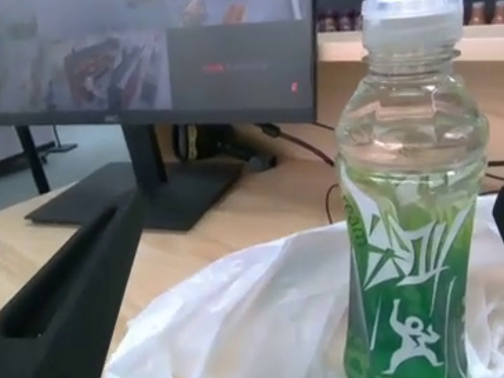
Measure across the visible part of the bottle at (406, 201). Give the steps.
True span ≈ 5.4 cm
Edges: (344, 201), (474, 201)
Apparent span = 474 - 344 = 130 px
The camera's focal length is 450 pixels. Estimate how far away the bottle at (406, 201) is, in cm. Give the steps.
Depth = focal length · true span / apparent span = 450 · 5.4 / 130 = 18.7 cm
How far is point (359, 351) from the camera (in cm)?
24.1
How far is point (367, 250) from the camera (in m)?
0.202
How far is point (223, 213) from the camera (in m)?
0.522
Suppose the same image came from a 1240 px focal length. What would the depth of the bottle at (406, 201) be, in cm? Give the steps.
Depth = focal length · true span / apparent span = 1240 · 5.4 / 130 = 51.5 cm
